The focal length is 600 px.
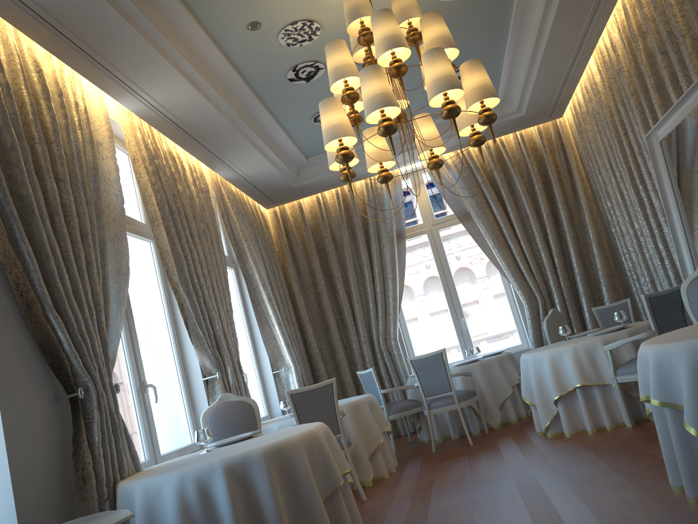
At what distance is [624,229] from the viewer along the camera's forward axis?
8.37m

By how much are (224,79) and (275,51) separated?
0.60 m

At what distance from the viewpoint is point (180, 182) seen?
6.70 m

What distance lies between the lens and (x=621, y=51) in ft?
22.6

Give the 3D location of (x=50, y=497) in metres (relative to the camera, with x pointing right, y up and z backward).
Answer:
(-1.79, -1.41, -3.62)

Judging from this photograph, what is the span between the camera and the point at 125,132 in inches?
235

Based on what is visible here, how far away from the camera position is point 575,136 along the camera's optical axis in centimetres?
944

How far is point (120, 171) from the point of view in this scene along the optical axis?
6.69 meters

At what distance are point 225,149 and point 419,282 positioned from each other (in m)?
9.87

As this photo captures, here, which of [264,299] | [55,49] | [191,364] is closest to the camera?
[55,49]

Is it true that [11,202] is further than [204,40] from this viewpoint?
No

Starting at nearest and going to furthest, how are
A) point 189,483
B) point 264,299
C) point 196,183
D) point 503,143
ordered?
point 189,483, point 196,183, point 264,299, point 503,143

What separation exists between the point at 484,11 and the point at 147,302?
184 inches

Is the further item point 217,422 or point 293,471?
point 217,422

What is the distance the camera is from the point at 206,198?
7.53 m

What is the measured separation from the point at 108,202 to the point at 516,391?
538 centimetres

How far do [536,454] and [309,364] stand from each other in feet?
15.7

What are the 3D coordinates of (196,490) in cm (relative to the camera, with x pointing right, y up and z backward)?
(-88, -131, -347)

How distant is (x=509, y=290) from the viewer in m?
9.66

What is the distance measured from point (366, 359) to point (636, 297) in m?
4.04

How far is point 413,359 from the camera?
278 inches

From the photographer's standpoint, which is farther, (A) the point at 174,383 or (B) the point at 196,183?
(B) the point at 196,183

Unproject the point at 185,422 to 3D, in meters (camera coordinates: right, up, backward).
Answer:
(-1.64, -1.61, -6.07)
